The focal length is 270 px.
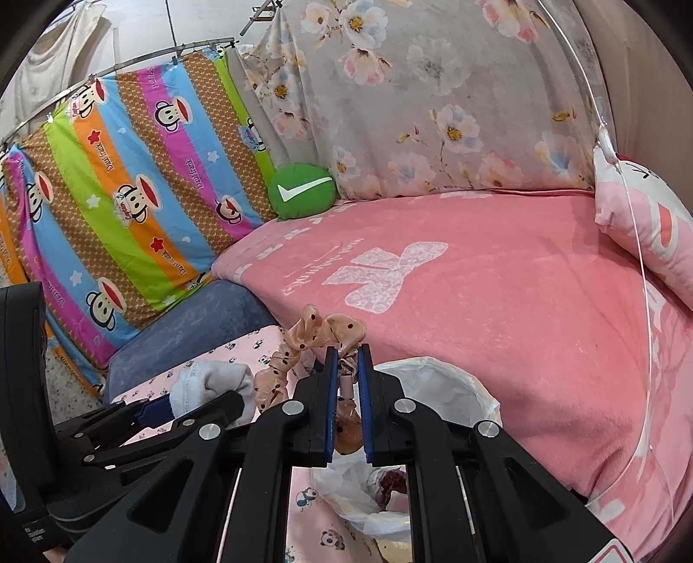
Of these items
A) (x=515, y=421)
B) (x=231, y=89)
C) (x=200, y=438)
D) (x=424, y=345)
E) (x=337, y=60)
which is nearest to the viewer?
(x=200, y=438)

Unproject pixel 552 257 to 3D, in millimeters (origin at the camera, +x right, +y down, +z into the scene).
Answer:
(387, -66, 397)

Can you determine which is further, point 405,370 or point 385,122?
point 385,122

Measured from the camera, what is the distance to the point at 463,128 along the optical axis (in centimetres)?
67.3

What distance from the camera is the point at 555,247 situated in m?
0.41

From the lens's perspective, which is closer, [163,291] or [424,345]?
[424,345]

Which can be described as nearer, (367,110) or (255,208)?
(367,110)

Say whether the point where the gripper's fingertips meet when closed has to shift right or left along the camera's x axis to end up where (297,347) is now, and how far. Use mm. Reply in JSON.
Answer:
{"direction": "left", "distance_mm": 28}

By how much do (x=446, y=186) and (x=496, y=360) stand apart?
768mm

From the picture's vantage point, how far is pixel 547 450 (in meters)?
0.24

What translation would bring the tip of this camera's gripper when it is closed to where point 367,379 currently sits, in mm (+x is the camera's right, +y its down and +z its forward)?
(6, -4, -32)

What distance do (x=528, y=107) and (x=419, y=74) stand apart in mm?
354

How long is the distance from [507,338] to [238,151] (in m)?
1.31

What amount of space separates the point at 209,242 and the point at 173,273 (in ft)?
0.72

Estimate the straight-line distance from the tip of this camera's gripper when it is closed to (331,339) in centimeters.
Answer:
2.0

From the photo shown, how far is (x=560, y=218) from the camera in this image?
1.598ft

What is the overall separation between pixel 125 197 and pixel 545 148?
1475 mm

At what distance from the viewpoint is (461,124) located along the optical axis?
66.6 centimetres

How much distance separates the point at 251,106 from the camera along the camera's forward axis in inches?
41.14

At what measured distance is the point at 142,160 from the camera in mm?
759

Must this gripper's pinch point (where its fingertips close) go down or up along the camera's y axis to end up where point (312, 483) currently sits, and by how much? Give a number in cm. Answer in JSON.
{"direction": "down", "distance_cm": 19.9}

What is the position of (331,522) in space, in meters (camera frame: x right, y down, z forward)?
(-0.020, 0.272, 0.230)

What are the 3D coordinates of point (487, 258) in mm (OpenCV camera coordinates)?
(278, -67, 485)

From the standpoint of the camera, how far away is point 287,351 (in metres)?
0.14

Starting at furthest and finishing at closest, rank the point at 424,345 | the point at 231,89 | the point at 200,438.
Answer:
1. the point at 231,89
2. the point at 424,345
3. the point at 200,438

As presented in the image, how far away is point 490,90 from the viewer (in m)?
0.52

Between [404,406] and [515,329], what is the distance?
1.092 ft
